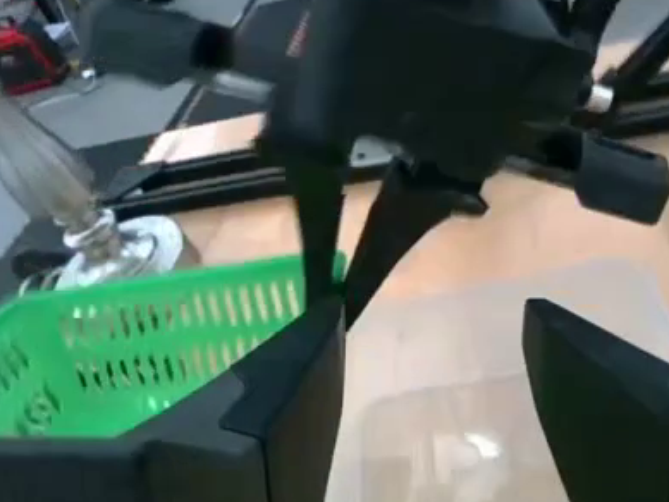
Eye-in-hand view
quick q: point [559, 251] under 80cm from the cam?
Yes
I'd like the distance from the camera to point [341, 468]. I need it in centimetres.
35.4cm
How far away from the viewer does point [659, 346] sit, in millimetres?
334mm
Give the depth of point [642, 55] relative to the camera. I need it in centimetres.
44.6cm
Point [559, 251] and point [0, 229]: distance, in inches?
110.6in
